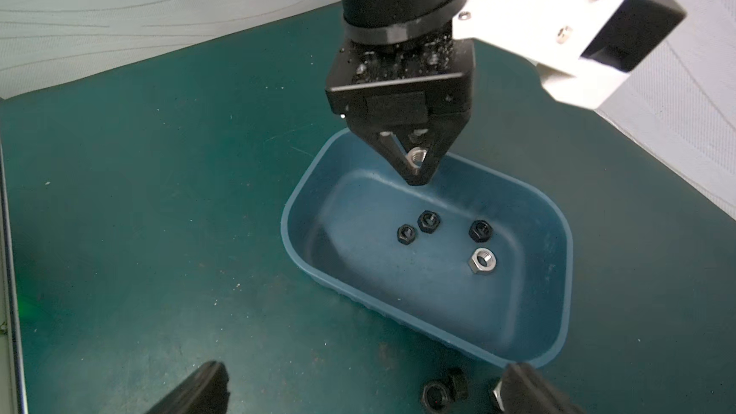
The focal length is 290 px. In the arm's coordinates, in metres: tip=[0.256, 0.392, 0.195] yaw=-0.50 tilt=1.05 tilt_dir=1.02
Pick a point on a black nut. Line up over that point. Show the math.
Black nut: at (429, 217)
Where the gripper would land: (342, 403)
Gap right in the picture ≈ 0.094 m
Gap up in the picture ≈ 0.173 m
Picture right, in the arm's axes = (cos(yaw), sin(yaw)) = (cos(-0.50), sin(-0.50)) = (0.878, -0.479)
Picture up, in the arm's axes = (-sin(yaw), cos(yaw)) = (0.479, 0.878)
Move = gap right × picture right + gap up × picture up = 0.094 × (0.878, -0.479) + 0.173 × (0.479, 0.878) = (0.165, 0.107) m
Goal = tip + move = (0.256, 0.392) + (0.165, 0.107) = (0.421, 0.499) m
Length of the move = √(0.165² + 0.107²) = 0.197 m
Lined up before the move (within 0.02 m)? 0.197 ≥ 0.02, so no
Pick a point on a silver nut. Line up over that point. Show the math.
Silver nut: at (483, 260)
Where the gripper would land: (342, 403)
Gap right in the picture ≈ 0.151 m
Gap up in the picture ≈ 0.128 m
Picture right, in the arm's axes = (cos(yaw), sin(yaw)) = (cos(-0.50), sin(-0.50)) = (0.878, -0.479)
Picture up, in the arm's axes = (-sin(yaw), cos(yaw)) = (0.479, 0.878)
Move = gap right × picture right + gap up × picture up = 0.151 × (0.878, -0.479) + 0.128 × (0.479, 0.878) = (0.194, 0.040) m
Goal = tip + move = (0.256, 0.392) + (0.194, 0.040) = (0.450, 0.432) m
Length of the move = √(0.194² + 0.040²) = 0.198 m
Lined up before the move (within 0.02 m)? 0.198 ≥ 0.02, so no
